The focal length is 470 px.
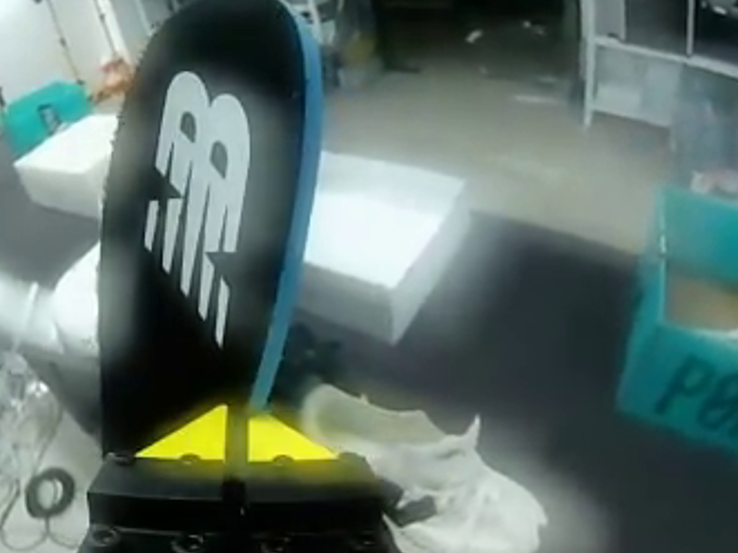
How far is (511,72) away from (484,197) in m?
1.815

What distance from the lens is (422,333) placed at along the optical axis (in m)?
0.658

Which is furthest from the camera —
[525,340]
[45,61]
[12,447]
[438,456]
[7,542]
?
[45,61]

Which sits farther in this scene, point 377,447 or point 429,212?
point 429,212

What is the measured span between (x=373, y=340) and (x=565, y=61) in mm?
3667

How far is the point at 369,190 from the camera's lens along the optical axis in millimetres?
761

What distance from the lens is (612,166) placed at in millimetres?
2330

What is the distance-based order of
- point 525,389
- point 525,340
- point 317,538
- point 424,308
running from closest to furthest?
point 317,538
point 525,389
point 525,340
point 424,308

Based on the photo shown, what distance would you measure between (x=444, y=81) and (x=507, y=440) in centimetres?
338.8

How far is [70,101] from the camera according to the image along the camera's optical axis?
4.587ft

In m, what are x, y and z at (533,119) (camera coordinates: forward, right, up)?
(2.810, 1.115, 0.961)

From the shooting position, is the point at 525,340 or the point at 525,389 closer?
the point at 525,389

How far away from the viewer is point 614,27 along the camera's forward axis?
7.617 feet

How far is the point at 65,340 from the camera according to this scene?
39.3 centimetres

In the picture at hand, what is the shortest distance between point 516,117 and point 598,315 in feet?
8.297

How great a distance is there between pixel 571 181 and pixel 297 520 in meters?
2.490

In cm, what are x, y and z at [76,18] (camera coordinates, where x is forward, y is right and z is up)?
(342.7, -272.1, 253.6)

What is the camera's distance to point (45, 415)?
4.694 ft

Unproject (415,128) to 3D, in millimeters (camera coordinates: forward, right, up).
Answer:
(2849, 320, 908)

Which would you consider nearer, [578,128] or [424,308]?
[424,308]

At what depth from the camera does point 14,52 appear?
2.996 m

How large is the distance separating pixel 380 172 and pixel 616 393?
518mm

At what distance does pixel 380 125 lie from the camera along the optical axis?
2.918 m
